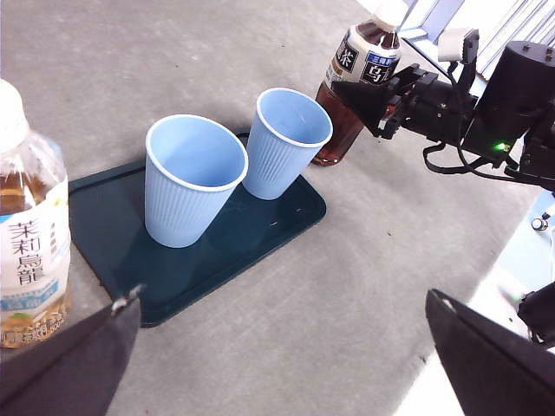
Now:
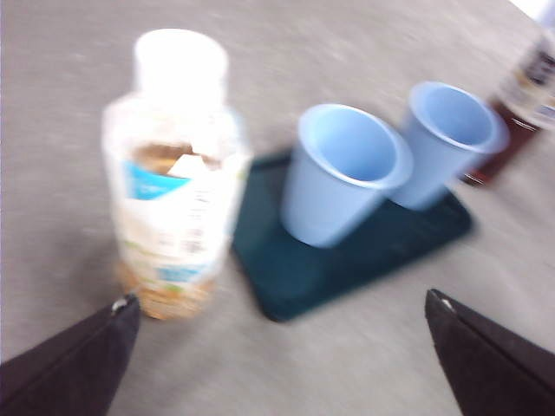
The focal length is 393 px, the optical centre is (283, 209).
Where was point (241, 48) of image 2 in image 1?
[90, 53]
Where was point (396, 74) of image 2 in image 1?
[254, 73]
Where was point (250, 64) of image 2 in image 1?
[101, 70]
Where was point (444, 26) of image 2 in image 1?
[297, 25]
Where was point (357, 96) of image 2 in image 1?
[217, 98]
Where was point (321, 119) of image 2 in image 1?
[168, 130]
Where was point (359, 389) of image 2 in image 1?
[230, 372]
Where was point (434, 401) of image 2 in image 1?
[296, 368]
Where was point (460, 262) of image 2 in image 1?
[316, 243]
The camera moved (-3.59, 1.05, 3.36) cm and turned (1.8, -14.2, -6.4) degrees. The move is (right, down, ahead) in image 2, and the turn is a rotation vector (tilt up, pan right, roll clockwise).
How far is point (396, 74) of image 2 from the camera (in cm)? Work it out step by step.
Same point in image 1: (254, 73)
Lens distortion: small
With the camera's turn undone = (254, 73) rotated by (-1.8, 14.2, 6.4) degrees = (367, 88)
Disparity in x = 367 - 396 = -29 px
Pixels from centre = 367 - 283 = 84 px
Depth = (focal length * move right - pixels from centre * move ahead) / disparity = (393 * (-3.59) - 84 * 3.36) / (-29) = (-1410.87 - 282.24) / (-29) = -1693.11 / (-29) = 58.4 cm
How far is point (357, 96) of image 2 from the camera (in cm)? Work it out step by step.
Same point in image 1: (217, 98)
Lens distortion: small
With the camera's turn undone = (217, 98) rotated by (-1.8, 14.2, 6.4) degrees = (327, 111)
Disparity in x = 327 - 357 = -30 px
Pixels from centre = 327 - 283 = 44 px
Depth = (focal length * move right - pixels from centre * move ahead) / disparity = (393 * (-3.59) - 44 * 3.36) / (-30) = (-1410.87 - 147.84) / (-30) = -1558.71 / (-30) = 52.0 cm
